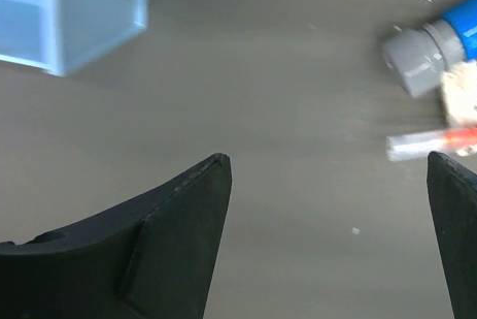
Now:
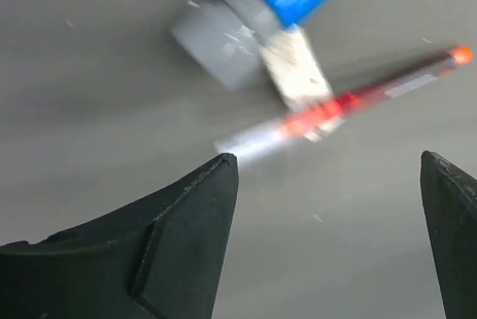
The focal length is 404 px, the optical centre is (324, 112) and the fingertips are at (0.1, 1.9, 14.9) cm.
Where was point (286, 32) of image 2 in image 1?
[465, 63]
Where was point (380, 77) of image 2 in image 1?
out of view
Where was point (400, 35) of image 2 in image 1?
out of view
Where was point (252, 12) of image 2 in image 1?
[446, 42]
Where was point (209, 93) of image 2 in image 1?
[391, 97]
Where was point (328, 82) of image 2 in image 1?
out of view
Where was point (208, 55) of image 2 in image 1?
[407, 68]
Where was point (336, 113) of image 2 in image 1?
out of view
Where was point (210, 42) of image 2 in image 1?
[407, 59]
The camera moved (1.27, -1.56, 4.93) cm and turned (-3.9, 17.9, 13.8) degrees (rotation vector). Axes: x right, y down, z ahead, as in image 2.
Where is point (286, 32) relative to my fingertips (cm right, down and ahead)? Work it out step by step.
Same point in image 1: (465, 63)
Lens distortion: small
Without the rotation = (465, 63) rotated by (3.9, -17.9, -13.8) degrees = (317, 22)
Shift in x = 317 - 286 = 31 px
Pixels from centre = 317 - 324 = -7 px
Depth = (focal length * move right - pixels from centre * move ahead) / shift = (404 * 1.27 - (-7) * 4.93) / 31 = (513.08 - (-34.51)) / 31 = 547.59 / 31 = 17.7 cm
Right of the camera = (x - centre x) * depth / focal length = (286 - 324) * 17.7 / 404 = -1.7 cm
Down from the camera = (y - centre y) * depth / focal length = (32 - 112) * 17.7 / 404 = -3.5 cm
From the fingertips = (right, down, depth) - fingertips = (-1.7, -3.5, 17.7) - (0.1, 1.9, 14.9) = (-1.8, -5.4, 2.8) cm
Would closing now pinch that exact spot? no
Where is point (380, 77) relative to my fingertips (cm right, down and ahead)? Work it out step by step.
Same point in image 1: out of view, so can't triangulate
Estimated depth ≈ 21.0 cm
Right of the camera = (x - centre x) * depth / focal length = (380 - 324) * 21.0 / 404 = 2.9 cm
Down from the camera = (y - centre y) * depth / focal length = (77 - 112) * 21.0 / 404 = -1.8 cm
From the fingertips = (right, down, depth) - fingertips = (2.9, -1.8, 21.0) - (0.1, 1.9, 14.9) = (2.8, -3.7, 6.1) cm
Would closing now pinch that exact spot? no
